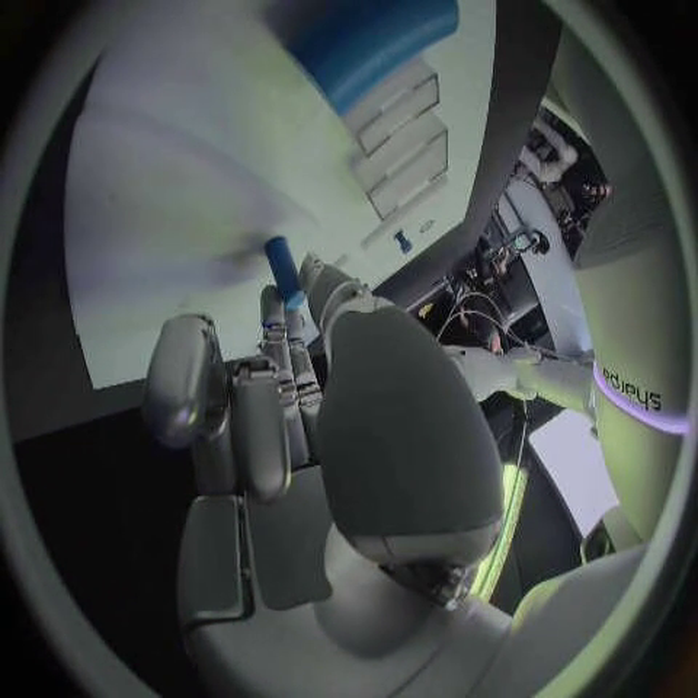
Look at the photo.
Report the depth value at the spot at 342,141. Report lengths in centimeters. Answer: Somewhere near 8.6 centimeters.
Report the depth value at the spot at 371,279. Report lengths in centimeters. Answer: Somewhere near 29.5 centimeters.
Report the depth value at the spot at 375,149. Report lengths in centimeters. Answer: Somewhere near 8.9 centimeters.
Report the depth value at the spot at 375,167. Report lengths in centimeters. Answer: Somewhere near 10.1 centimeters.
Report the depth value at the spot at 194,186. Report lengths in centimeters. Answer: Somewhere near 6.0 centimeters.
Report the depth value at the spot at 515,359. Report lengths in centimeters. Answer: Somewhere near 41.6 centimeters.
